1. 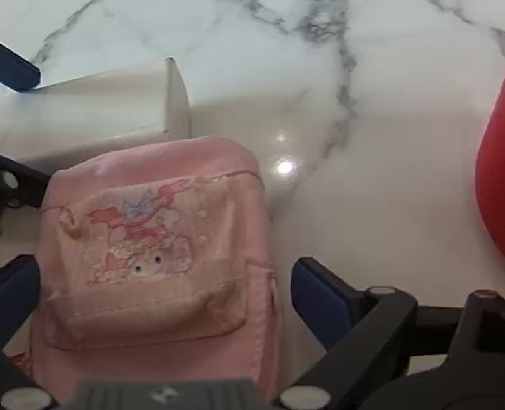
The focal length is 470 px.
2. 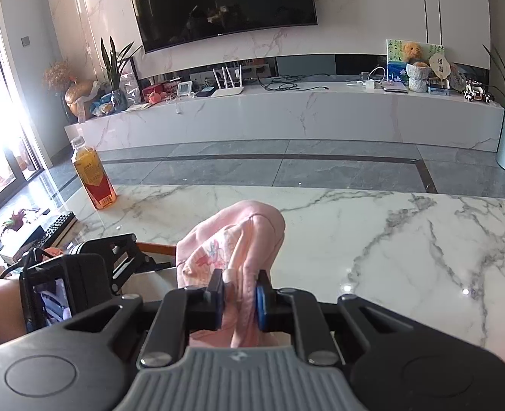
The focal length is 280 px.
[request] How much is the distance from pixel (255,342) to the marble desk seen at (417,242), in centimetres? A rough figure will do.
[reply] 40
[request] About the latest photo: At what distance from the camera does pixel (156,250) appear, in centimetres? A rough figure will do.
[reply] 32
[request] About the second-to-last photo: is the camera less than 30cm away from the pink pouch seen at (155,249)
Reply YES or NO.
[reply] YES
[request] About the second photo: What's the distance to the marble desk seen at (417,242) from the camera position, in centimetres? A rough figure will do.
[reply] 41
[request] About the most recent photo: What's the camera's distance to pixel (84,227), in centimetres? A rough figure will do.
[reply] 59
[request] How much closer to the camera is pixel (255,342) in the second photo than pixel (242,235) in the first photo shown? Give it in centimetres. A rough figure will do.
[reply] 4
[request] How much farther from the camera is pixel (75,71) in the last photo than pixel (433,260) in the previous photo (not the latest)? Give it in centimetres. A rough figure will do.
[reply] 188
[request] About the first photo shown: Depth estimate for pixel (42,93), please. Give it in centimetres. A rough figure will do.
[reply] 23
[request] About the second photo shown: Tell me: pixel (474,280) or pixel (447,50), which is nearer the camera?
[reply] pixel (474,280)
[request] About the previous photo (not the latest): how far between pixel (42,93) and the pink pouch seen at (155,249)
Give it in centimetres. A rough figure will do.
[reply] 13
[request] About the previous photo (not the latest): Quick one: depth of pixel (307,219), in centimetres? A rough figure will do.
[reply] 20
